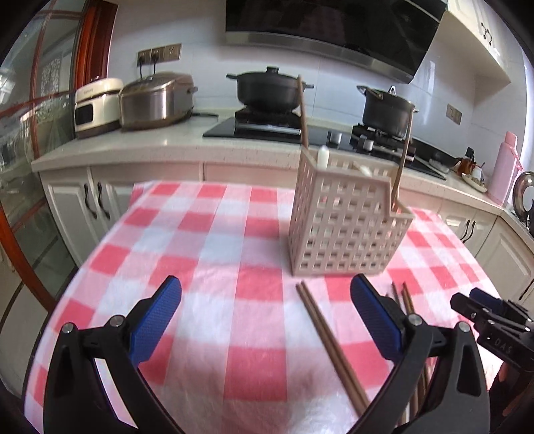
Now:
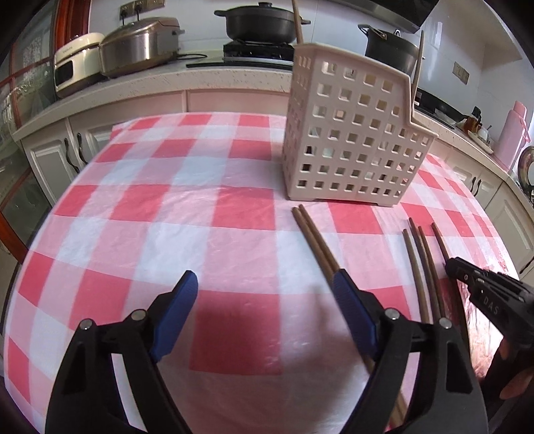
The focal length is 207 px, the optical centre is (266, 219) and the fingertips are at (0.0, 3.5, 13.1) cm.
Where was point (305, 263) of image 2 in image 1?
[305, 326]
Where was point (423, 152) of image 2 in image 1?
[403, 230]
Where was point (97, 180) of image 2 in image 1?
[128, 244]
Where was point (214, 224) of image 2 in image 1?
[237, 296]
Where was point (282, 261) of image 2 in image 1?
[288, 325]
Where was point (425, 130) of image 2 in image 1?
[404, 215]
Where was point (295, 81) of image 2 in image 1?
[300, 182]
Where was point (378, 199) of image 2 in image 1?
[365, 271]
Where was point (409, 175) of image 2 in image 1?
[391, 250]
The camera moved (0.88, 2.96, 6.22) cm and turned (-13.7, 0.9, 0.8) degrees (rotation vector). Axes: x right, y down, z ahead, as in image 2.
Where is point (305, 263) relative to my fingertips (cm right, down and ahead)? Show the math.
Same point in image 1: (305, 326)
Lens distortion: too large to triangulate
Depth by eye ≈ 15.8 cm
Right of the camera = (x − centre x) × depth / focal length = (305 − 266) × 15.8 / 207 = 3.0 cm
Down from the camera = (y − centre y) × depth / focal length = (263 − 219) × 15.8 / 207 = 3.4 cm
From the fingertips = (right, down, depth) − fingertips = (3.0, 3.4, 15.8) − (0.0, 3.5, 13.1) = (3.0, -0.1, 2.7) cm
Would closing now pinch that exact spot? no
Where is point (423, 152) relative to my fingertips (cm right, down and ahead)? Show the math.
Same point in image 1: (403, 230)
Lens distortion: too large to triangulate
Depth by eye ≈ 15.7 cm
Right of the camera ≈ 16.0 cm
Down from the camera ≈ -6.9 cm
From the fingertips = (right, down, depth) − fingertips = (16.0, -6.9, 15.7) − (0.0, 3.5, 13.1) = (16.0, -10.4, 2.6) cm
Would closing now pinch that exact spot? no
